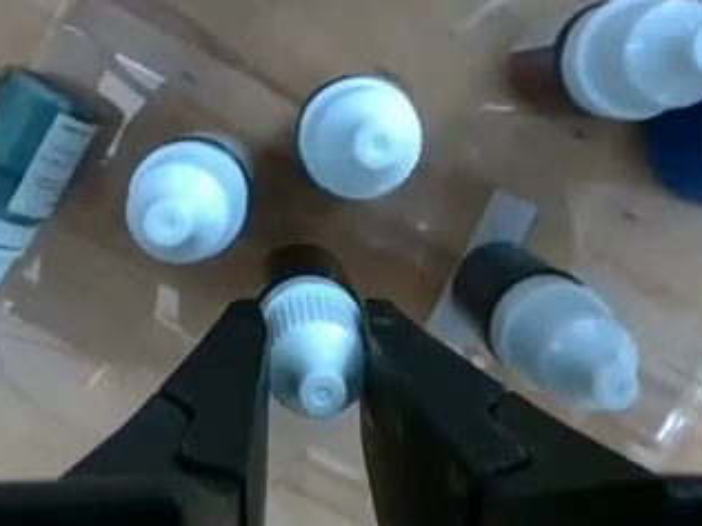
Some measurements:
Which vertical rule-of-thirds line is the white ribbed cap at x=563, y=340 farther from: right or left?
Left.
If the small white-capped bottle at x=187, y=191 started tipping sideways toward the white ribbed cap at x=563, y=340, which side of the small white-capped bottle at x=187, y=191, left or right as the camera sees it, would need a brace?
Right.
Suppose the arm on whichever side of the frame is closer handles the small white-capped bottle at x=187, y=191. Is that the right-side arm?
No.
If the robot must leave behind whichever item appears nearer the top of the photo, which of the white ribbed cap at x=563, y=340 or the small white-capped bottle at x=187, y=191 does it take?
The white ribbed cap.
